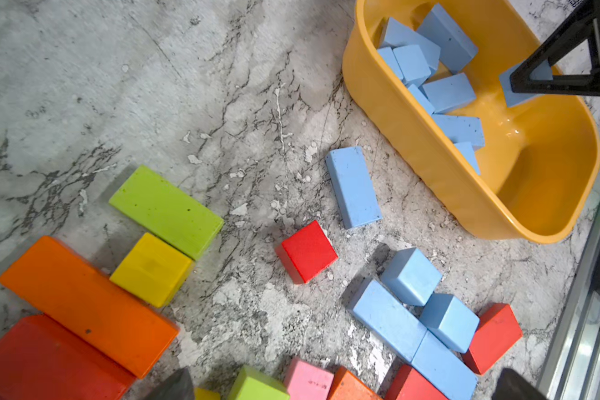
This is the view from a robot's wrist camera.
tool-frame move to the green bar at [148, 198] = 11 cm left; 1 cm up; 11 cm forward
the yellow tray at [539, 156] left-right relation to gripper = right
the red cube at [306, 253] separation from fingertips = 11 cm
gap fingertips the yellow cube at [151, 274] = 13 cm
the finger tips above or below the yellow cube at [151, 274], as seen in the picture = below
